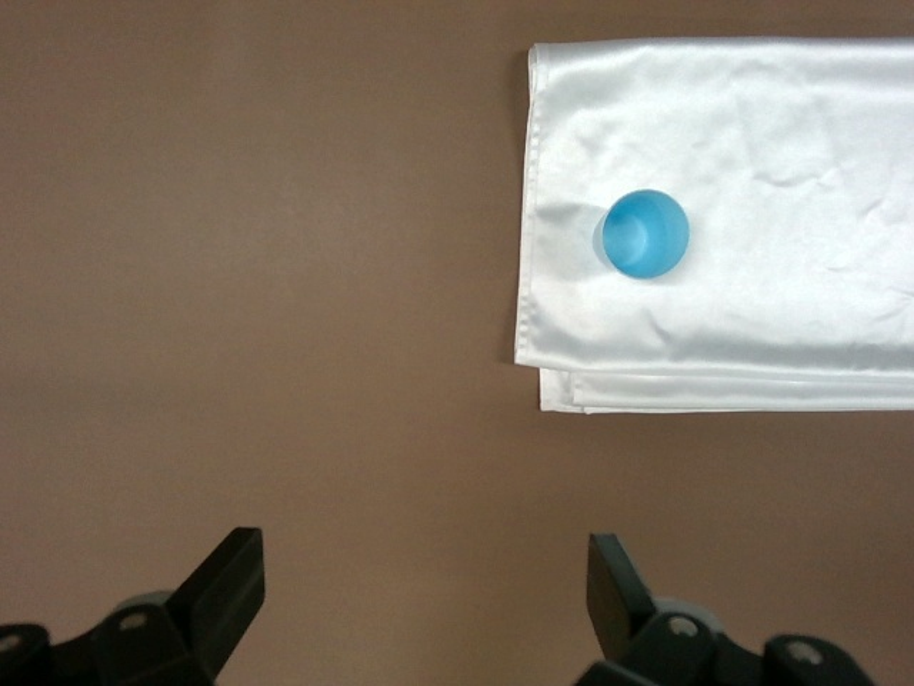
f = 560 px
<question>wrist cam: the blue cup above or below the jaws' center line, how far</question>
<answer>up 13.6 cm</answer>
<question>What's the sideways correction so the jaws line up with the blue cup?</question>
<answer>right 17.4 cm</answer>
<question>i need the depth for the blue cup</question>
<answer>49.2 cm</answer>
